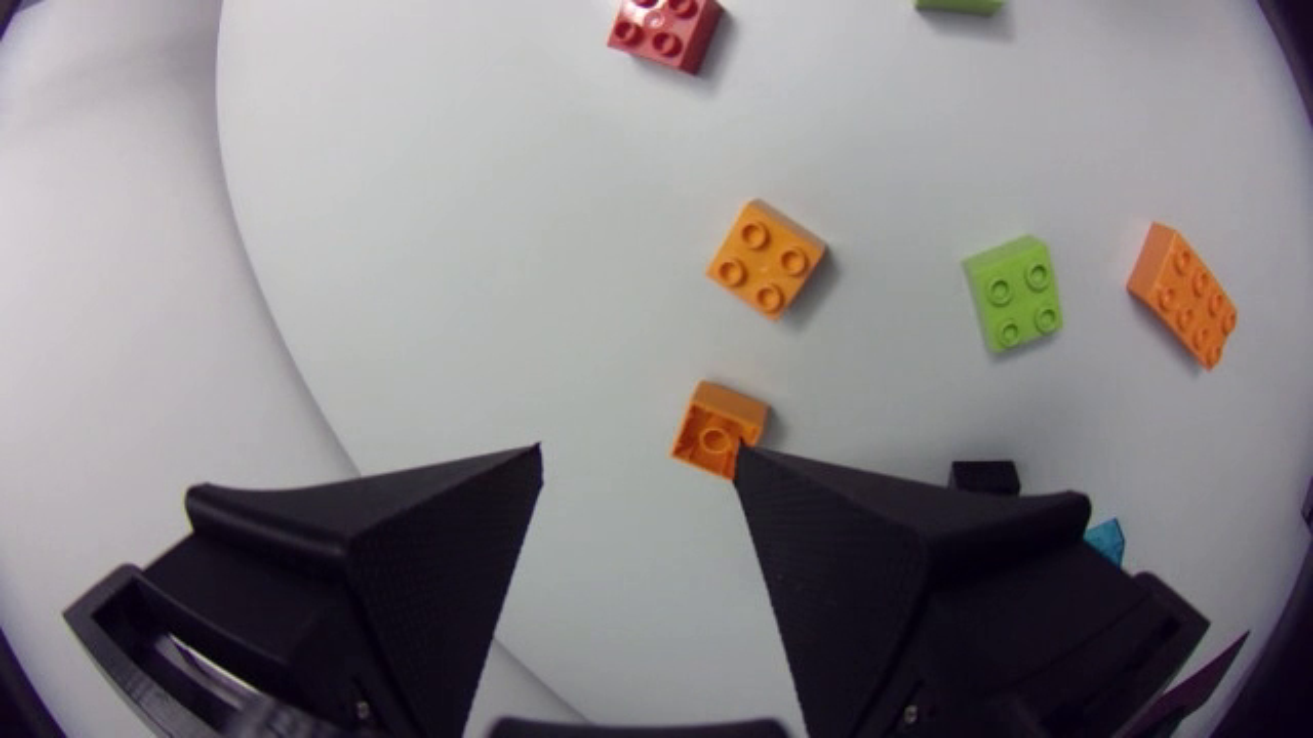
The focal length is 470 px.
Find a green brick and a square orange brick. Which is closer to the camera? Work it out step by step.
Green brick: pixel (1010, 273), depth ~ 11.5 cm
Square orange brick: pixel (768, 257), depth ~ 15.4 cm
Depths: 11.5 < 15.4
Closer to the camera: green brick
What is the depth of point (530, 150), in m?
0.201
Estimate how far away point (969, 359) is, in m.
0.148
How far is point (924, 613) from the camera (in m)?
0.042
